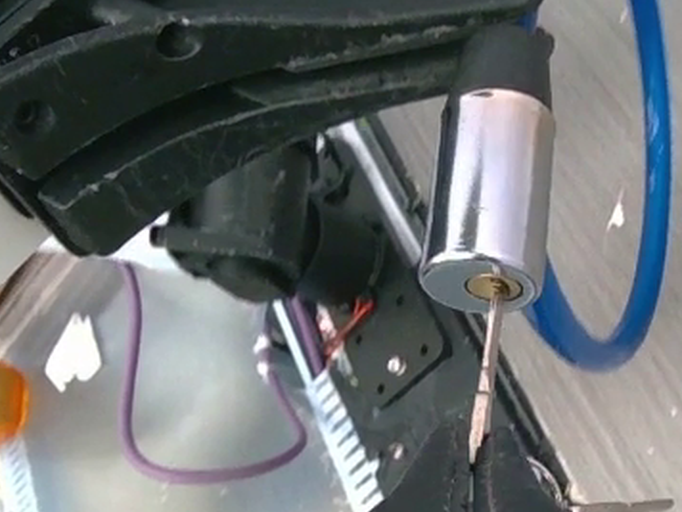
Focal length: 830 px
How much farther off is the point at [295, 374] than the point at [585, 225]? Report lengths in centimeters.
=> 13.4
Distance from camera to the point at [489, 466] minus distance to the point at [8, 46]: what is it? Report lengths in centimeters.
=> -6.6
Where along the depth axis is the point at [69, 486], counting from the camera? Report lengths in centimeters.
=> 75.8
